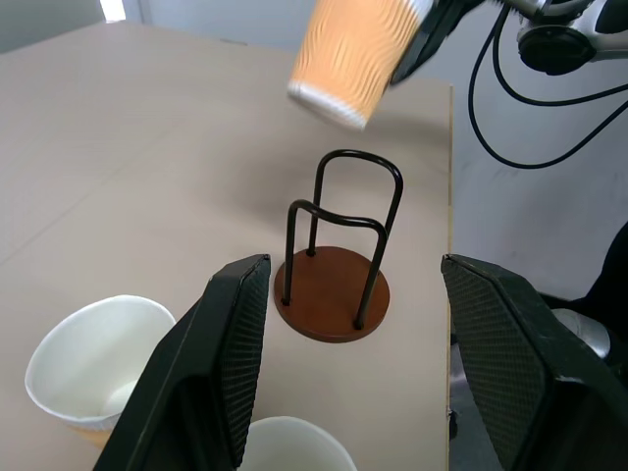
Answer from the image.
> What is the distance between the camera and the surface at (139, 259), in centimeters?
approximately 38.0 cm
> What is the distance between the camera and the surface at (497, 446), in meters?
approximately 0.073 m
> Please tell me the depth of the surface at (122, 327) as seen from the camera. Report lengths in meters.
approximately 0.247 m
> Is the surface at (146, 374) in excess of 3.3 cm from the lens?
yes
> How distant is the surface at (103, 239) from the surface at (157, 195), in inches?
approximately 3.2 in
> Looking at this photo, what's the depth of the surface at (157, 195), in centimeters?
approximately 45.0 cm
